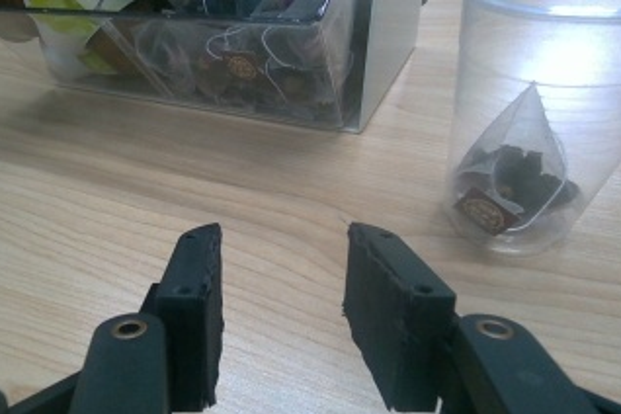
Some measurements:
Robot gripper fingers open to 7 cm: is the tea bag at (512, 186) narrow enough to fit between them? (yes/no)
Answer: Yes
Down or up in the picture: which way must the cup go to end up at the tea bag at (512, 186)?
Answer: Down
